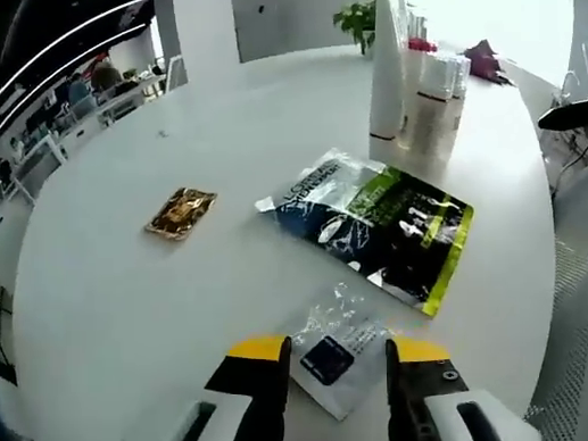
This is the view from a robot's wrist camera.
Prompt: closer to camera: the spot at 352,409 or the spot at 323,49?
Response: The spot at 352,409

Prompt: Work out whether the spot at 328,301 or the spot at 473,80 is the more distant one.
Response: The spot at 473,80

Prompt: Work out how far the spot at 333,427 is from the camera's viewpoint.
Response: Around 8.7cm

Prompt: If you measured from the camera, would the spot at 428,415 or the spot at 217,53 be closer?
Response: The spot at 428,415

Prompt: Length of the straight line joining the spot at 328,301 and the spot at 428,415?
Response: Around 10.0cm

Prompt: What's the spatial distance between the spot at 333,427 and the spot at 217,53?
Response: Around 307.4cm

